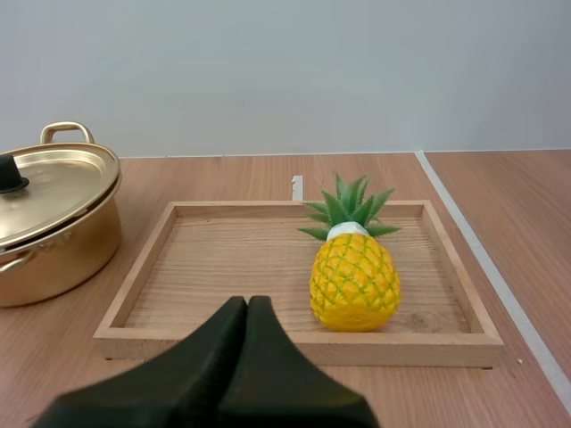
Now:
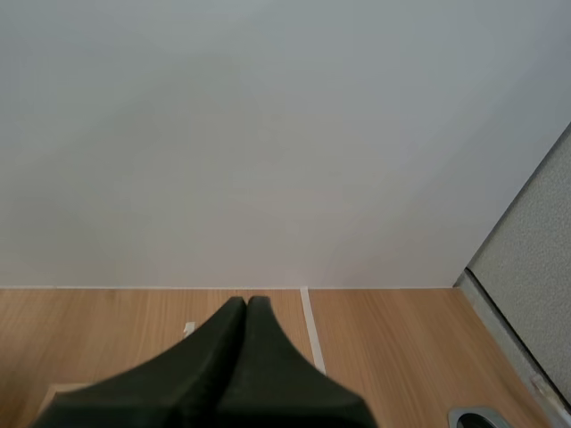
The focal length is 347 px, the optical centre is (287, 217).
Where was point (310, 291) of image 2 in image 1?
[427, 153]
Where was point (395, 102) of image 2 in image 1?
out of view
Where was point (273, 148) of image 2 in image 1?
out of view
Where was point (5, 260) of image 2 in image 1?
[125, 122]
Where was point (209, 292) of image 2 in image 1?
[314, 156]
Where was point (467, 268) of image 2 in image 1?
out of view
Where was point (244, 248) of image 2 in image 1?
[351, 92]
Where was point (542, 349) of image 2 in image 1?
out of view
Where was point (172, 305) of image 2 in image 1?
[278, 165]
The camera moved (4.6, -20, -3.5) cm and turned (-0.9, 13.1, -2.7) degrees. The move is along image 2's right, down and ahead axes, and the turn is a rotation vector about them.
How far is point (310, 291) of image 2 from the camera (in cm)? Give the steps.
Match in image 1: (427, 153)
Lens distortion: small
Corrected for the turn = (427, 153) rotated by (0.9, -13.1, 2.7) degrees = (344, 156)
Parallax in y = 156 - 291 = -135 px
Pixels from centre = 156 - 217 = -61 px
Depth = (focal length · move down - pixels from centre · move ahead) / parallax = (347 · (-20) - (-61) · (-3.5)) / (-135) = (-6940 - 213.5) / (-135) = -7153.5 / (-135) = 53.0 cm
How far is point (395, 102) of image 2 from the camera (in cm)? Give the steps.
Match in image 1: out of view, so can't triangulate
Depth by eye ≈ 34.9 cm
